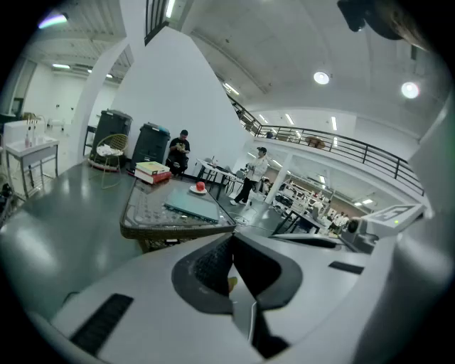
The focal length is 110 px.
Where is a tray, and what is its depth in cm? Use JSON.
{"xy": [192, 206], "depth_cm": 63.5}
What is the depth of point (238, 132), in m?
3.459
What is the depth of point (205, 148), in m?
3.047
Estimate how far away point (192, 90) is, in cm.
217.2
